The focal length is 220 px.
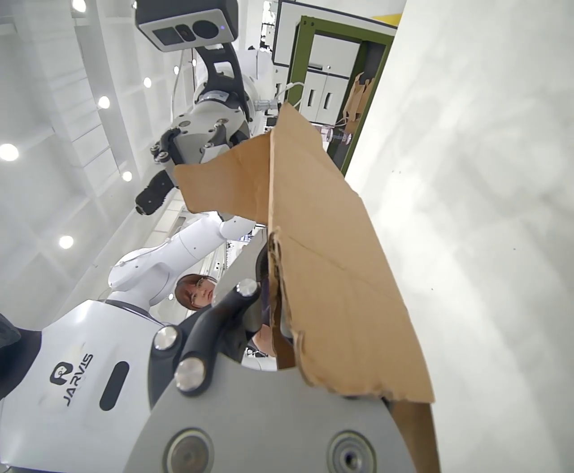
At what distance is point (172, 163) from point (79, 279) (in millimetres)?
5385

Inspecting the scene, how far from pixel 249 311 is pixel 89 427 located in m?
0.412

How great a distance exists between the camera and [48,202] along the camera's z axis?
3.514 m

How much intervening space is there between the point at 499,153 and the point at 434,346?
0.242 meters

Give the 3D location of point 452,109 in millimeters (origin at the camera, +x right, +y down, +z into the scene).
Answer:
(224, -149, 262)

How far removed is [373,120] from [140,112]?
19.454ft

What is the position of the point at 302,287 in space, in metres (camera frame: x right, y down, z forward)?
(0.007, 0.022, 0.072)

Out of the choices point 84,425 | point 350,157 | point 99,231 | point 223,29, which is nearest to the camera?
point 223,29

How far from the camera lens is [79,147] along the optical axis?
378.3cm

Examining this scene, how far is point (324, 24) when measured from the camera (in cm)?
64.2

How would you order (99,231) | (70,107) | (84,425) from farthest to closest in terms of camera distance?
1. (99,231)
2. (70,107)
3. (84,425)

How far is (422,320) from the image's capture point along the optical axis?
28.8 centimetres

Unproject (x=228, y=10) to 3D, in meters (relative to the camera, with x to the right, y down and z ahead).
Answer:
(-0.034, -0.137, 0.130)

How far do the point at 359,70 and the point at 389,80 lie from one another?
567mm

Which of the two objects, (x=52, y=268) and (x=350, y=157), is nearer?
(x=350, y=157)

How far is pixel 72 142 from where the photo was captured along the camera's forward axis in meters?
3.635

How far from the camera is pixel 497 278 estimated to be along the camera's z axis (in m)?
0.194

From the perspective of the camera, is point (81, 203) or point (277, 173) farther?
point (81, 203)

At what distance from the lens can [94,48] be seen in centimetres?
343.3

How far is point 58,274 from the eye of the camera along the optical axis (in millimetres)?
3538

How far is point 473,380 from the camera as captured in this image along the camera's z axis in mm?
202

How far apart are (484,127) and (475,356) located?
0.813ft

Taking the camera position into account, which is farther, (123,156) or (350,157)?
(123,156)
